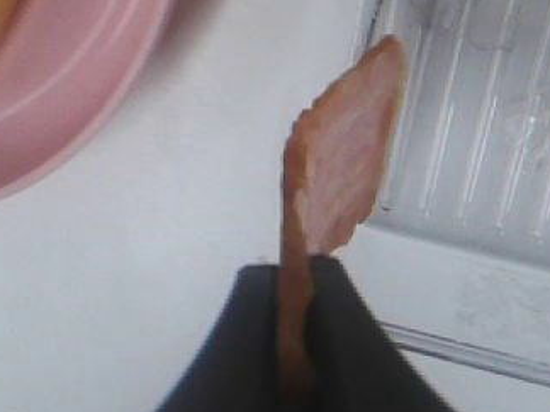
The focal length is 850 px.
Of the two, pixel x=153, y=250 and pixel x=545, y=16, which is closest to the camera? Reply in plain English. Pixel x=545, y=16 sits closer.
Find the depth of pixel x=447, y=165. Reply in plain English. It's 25.1 centimetres away.
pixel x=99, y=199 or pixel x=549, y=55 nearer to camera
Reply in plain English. Pixel x=549, y=55 is closer.
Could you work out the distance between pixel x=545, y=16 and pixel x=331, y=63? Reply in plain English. Estimated: 6.1 centimetres.
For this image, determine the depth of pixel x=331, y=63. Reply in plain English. The camera is 24.5 centimetres from pixel x=331, y=63.
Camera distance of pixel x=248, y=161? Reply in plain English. It's 26.3 centimetres away.
